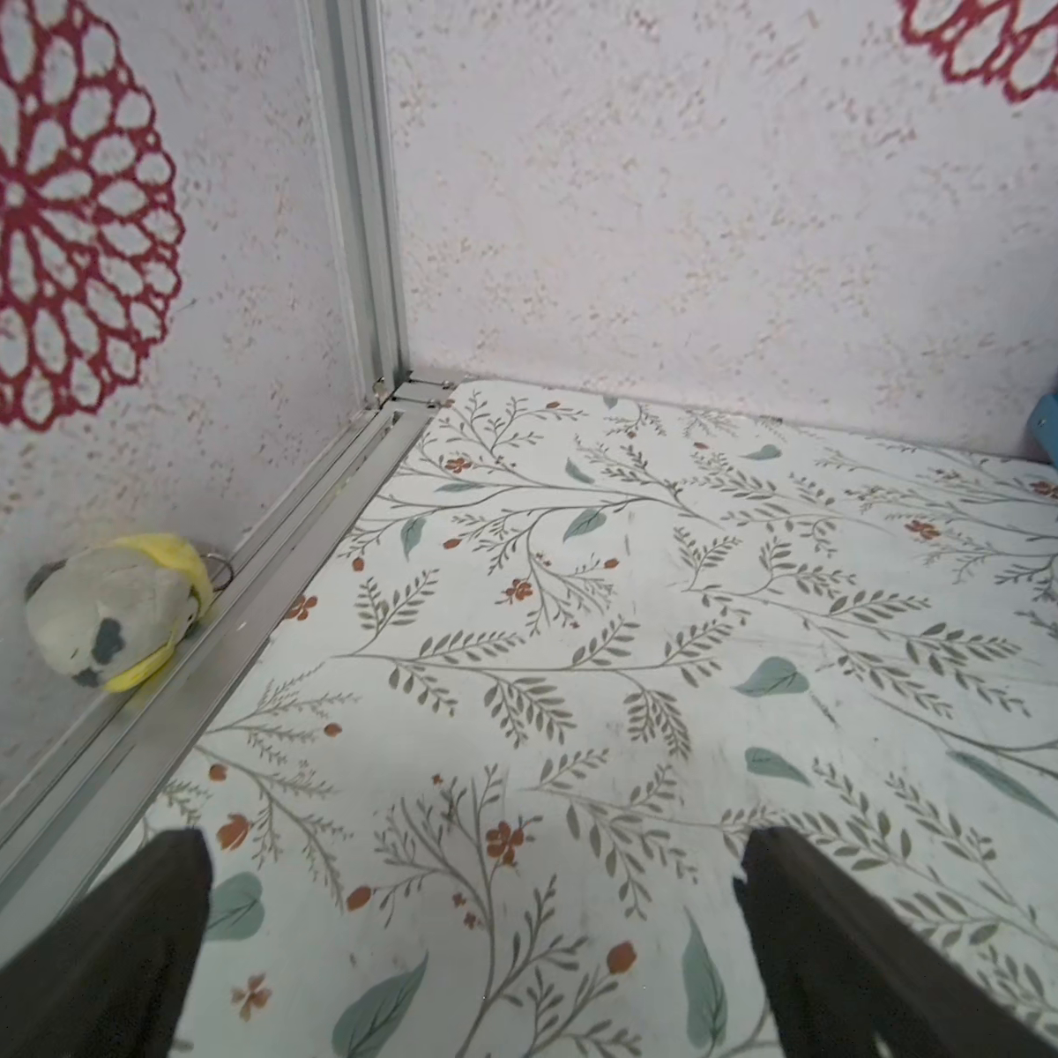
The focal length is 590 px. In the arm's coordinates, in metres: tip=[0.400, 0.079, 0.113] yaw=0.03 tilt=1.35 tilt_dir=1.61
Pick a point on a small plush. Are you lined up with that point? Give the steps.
Small plush: pixel (115, 611)
Spot straight below the gripper: (496, 1039)
Error right in the picture ≈ -0.163 m
Error up in the picture ≈ 0.134 m
Picture right, in the arm's axes = (cos(yaw), sin(yaw)) = (cos(0.03), sin(0.03)) = (1.000, 0.030)
Picture up, in the arm's axes = (-sin(yaw), cos(yaw)) = (-0.030, 1.000)
Move = error right * picture right + error up * picture up = -0.163 * (1.000, 0.030) + 0.134 * (-0.030, 1.000) = (-0.167, 0.129) m
New position = tip + move = (0.400, 0.079) + (-0.167, 0.129) = (0.233, 0.208) m
Length of the move = sqrt((-0.167)^2 + 0.129^2) = 0.211 m
Lined up (within 0.02 m)? 0.211 >= 0.02, so no
